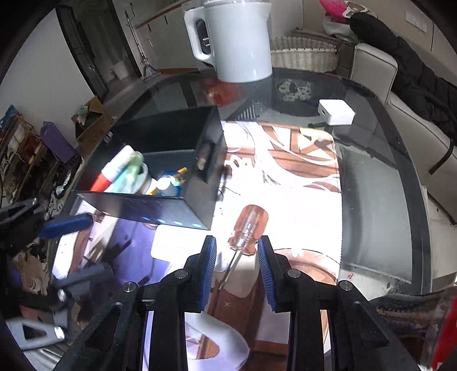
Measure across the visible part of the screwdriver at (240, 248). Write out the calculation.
Actual span ~ 2.4 cm
Endpoints: (229, 244), (253, 254)
Span in the image = sqrt((253 - 229)**2 + (254 - 244)**2) = 26 px
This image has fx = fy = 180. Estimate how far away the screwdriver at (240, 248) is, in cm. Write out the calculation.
Depth = focal length * actual span / span in the image = 180 * 2.4 / 26 = 16.6 cm
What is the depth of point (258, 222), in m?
0.155
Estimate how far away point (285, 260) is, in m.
0.094
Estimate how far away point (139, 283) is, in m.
0.158
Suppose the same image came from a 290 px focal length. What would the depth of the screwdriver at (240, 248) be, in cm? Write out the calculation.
Depth = focal length * actual span / span in the image = 290 * 2.4 / 26 = 26.8 cm
